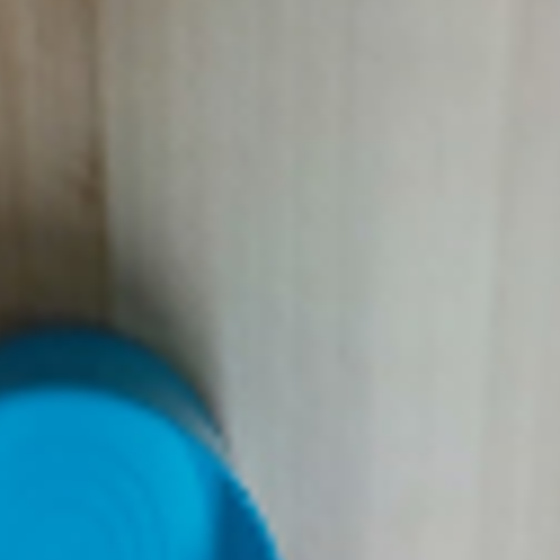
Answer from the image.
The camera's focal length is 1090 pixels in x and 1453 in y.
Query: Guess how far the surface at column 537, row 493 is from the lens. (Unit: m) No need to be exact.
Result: 0.32 metres
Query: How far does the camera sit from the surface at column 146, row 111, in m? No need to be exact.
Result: 0.29 metres
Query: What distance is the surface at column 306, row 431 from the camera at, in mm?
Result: 315 millimetres
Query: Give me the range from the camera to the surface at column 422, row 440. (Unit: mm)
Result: 317 millimetres
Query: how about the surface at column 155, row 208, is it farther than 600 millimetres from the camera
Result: No
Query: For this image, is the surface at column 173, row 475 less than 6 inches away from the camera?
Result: No
